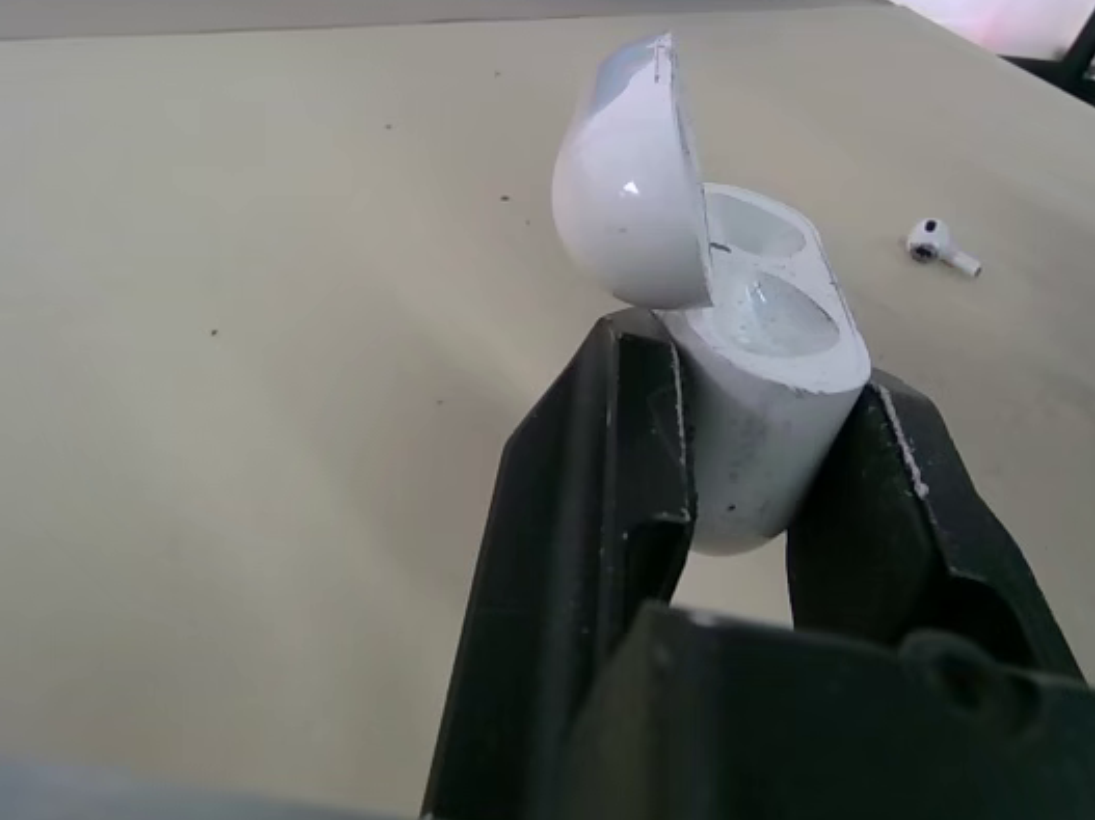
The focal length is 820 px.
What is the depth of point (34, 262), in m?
0.178
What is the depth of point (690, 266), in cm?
6.8
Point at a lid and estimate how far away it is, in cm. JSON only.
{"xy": [628, 198], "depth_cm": 6.3}
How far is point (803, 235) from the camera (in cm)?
10.0
